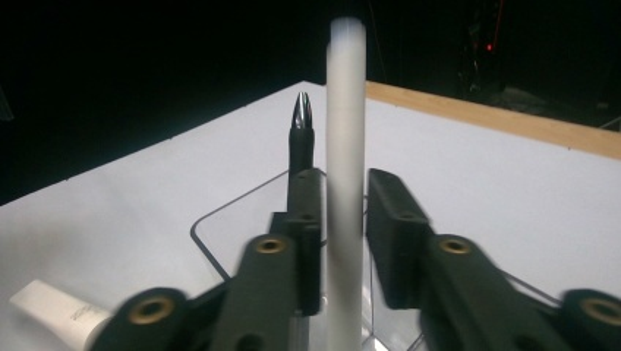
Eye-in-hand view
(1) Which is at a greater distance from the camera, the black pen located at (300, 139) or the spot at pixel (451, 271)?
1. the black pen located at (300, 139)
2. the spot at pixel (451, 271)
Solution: 1.
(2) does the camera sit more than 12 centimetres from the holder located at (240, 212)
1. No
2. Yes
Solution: 2.
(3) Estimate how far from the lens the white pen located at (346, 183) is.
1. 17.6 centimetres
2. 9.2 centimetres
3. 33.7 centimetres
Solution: 2.
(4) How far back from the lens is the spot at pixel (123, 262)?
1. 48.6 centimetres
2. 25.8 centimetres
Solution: 2.
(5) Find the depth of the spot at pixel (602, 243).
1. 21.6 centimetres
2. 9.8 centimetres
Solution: 1.
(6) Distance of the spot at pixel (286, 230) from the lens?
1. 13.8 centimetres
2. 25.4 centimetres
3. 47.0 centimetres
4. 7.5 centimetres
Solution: 4.
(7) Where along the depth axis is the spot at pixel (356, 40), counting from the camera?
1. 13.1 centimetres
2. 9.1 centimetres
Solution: 2.
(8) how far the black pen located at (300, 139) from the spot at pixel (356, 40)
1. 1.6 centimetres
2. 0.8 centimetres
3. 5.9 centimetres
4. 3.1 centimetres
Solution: 3.
